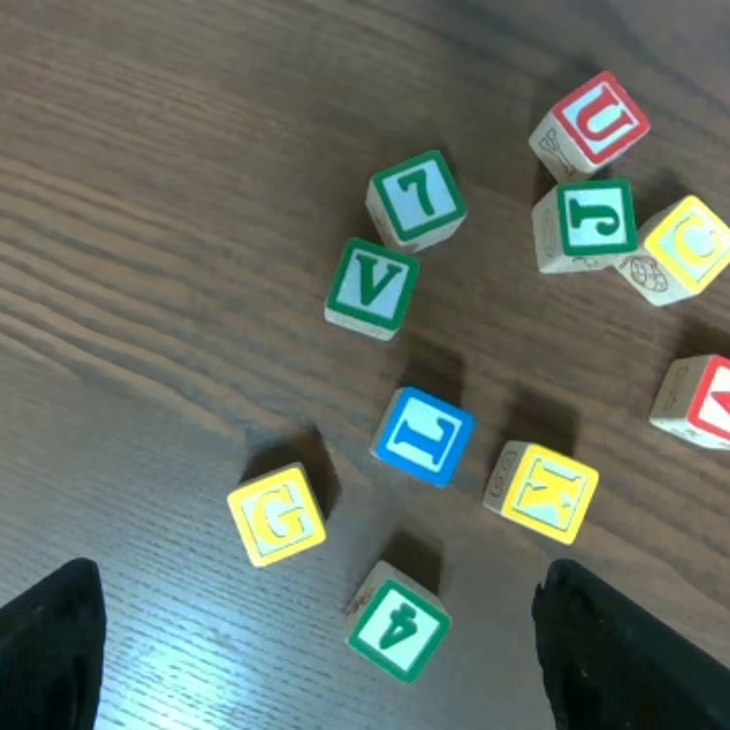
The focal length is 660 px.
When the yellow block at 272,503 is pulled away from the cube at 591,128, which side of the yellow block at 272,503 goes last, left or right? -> right
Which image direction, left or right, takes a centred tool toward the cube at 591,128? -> right
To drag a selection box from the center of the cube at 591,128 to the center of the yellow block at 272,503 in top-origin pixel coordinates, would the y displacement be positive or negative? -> positive
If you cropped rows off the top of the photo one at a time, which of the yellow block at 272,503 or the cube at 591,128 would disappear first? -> the cube
